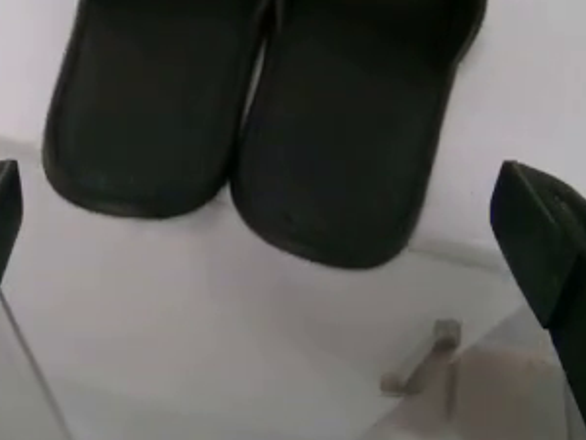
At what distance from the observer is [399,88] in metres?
0.277

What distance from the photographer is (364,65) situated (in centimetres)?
27.9

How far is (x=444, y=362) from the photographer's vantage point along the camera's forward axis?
38.3 centimetres

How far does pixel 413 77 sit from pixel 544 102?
0.254 ft

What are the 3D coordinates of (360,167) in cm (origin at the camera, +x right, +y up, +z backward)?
(2.5, 2.1, -25.4)

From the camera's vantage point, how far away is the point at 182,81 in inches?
10.13

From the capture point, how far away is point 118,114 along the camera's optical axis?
244 millimetres

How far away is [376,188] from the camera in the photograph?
251 mm

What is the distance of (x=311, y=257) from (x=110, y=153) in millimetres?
85

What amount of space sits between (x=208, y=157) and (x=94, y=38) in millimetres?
74

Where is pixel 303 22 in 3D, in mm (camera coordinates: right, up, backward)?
(4, 88, -285)

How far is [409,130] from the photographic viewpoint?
267mm

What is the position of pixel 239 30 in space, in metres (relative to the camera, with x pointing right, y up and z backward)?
(-0.024, 0.083, -0.277)

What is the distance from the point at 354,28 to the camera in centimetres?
28.9

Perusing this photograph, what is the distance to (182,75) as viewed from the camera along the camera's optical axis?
0.259 meters

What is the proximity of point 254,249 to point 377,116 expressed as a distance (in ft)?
0.281

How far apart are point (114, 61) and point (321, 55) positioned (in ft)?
0.288

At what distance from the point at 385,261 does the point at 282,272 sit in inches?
3.21
